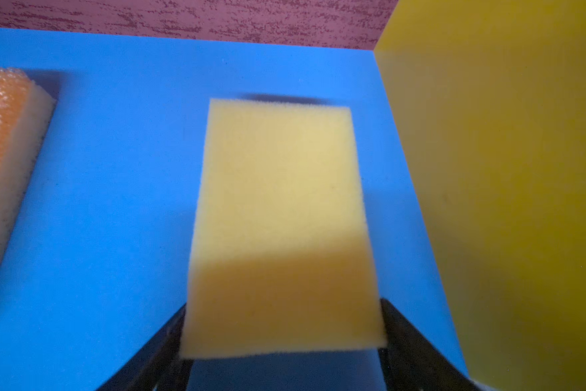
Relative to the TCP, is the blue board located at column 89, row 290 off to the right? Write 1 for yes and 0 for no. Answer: 0
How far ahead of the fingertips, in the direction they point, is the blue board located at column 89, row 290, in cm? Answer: 0.6 cm
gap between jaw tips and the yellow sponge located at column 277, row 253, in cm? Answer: 3.6 cm
